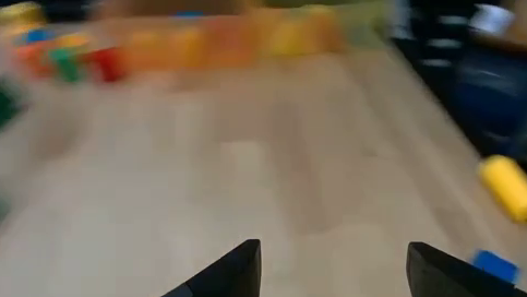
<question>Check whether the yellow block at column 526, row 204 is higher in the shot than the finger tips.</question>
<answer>yes</answer>
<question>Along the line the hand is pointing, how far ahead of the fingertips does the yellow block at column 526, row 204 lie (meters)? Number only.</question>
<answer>0.201</answer>
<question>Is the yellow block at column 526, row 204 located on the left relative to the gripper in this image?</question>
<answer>no</answer>
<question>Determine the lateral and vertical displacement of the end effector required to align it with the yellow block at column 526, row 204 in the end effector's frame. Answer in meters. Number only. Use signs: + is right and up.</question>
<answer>[0.201, -0.060]</answer>
